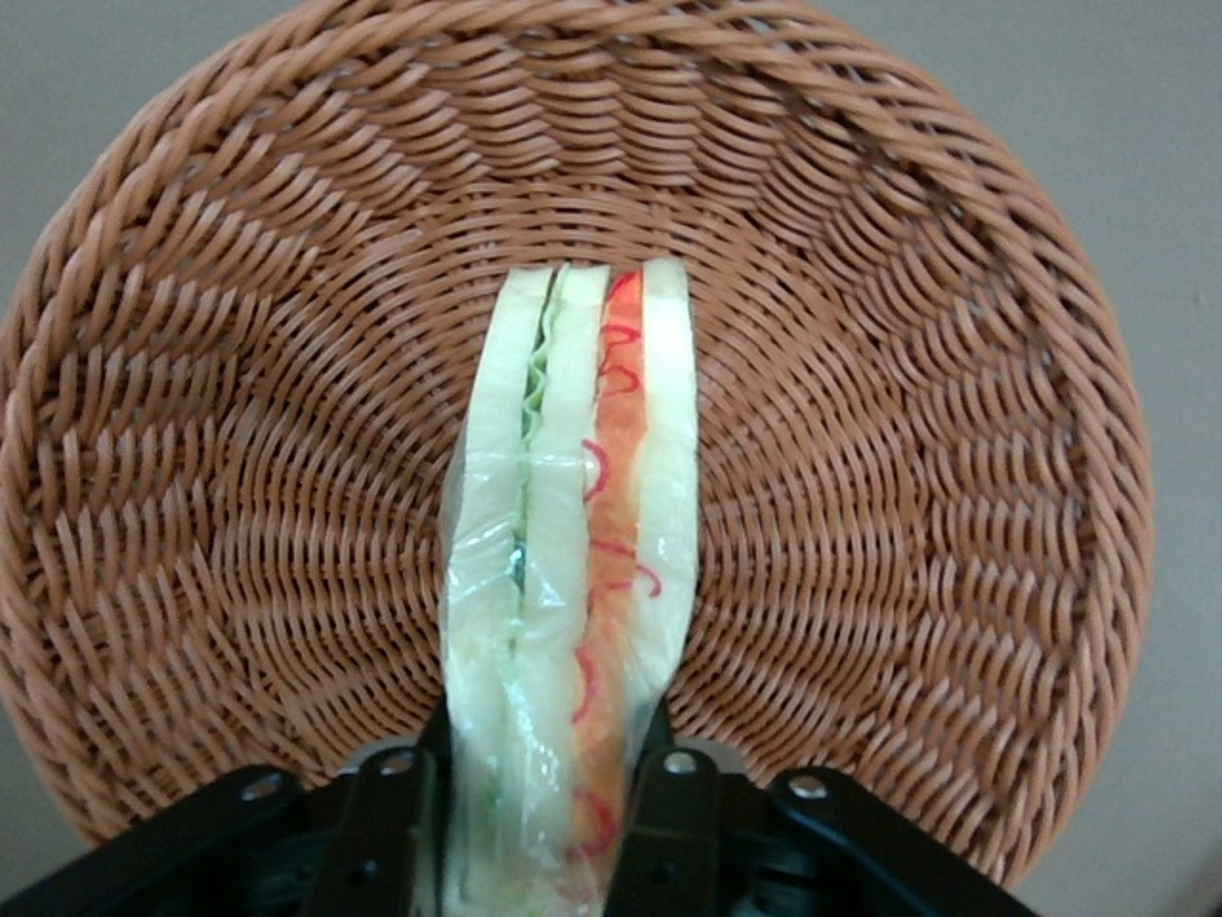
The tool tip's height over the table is 3.1 inches.
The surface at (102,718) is 1.6 inches above the table.
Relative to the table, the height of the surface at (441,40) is 2.0 inches.
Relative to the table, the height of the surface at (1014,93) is 0.0 inches.
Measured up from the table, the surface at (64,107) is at 0.0 inches.
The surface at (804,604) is 0.6 inches above the table.
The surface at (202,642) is 0.6 inches above the table.
